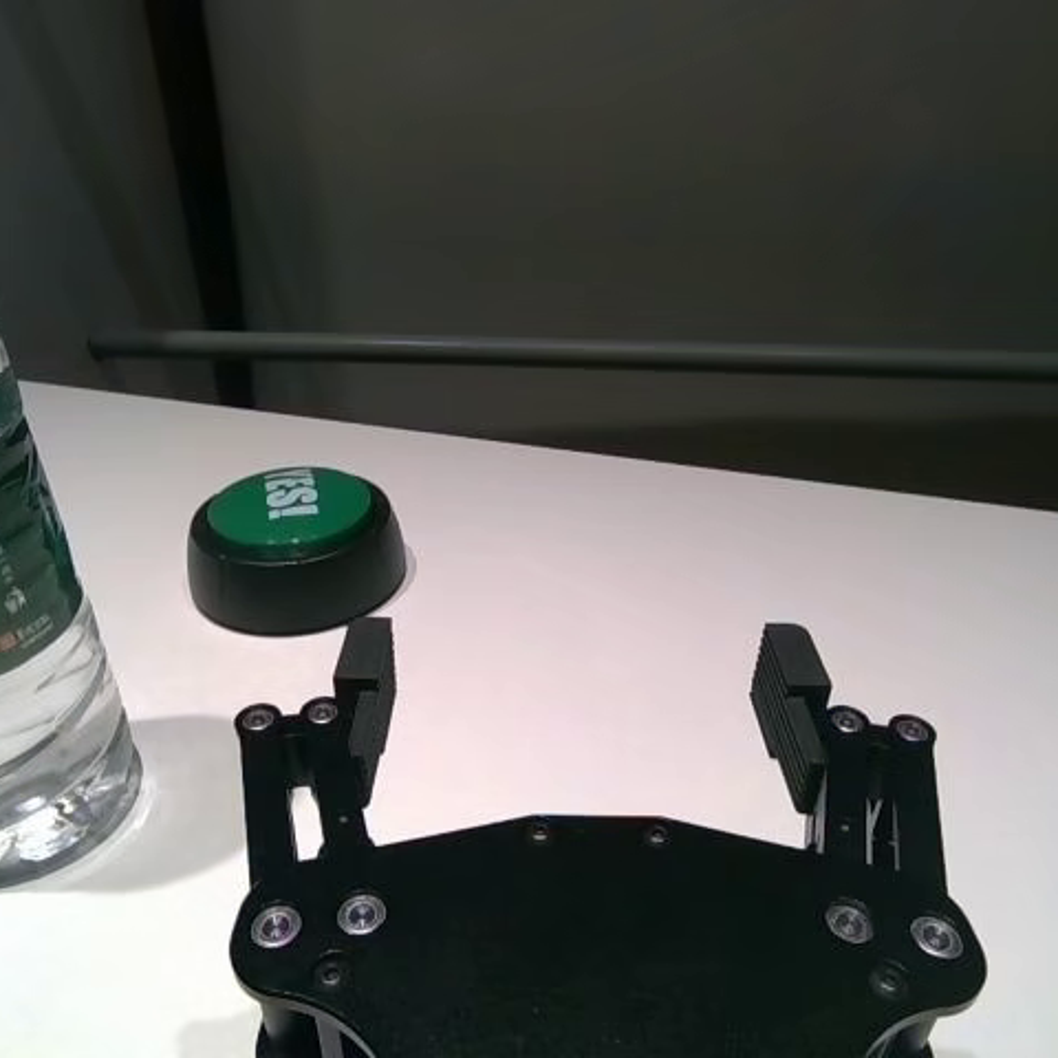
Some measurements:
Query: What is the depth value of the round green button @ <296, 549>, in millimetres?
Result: 317 mm or so.
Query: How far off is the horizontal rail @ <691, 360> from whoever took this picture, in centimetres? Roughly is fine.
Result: It's roughly 74 cm from the lens.
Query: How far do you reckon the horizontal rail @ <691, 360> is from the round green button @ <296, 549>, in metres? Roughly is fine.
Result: It's about 0.50 m.
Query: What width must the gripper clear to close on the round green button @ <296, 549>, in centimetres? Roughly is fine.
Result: Probably around 8 cm.
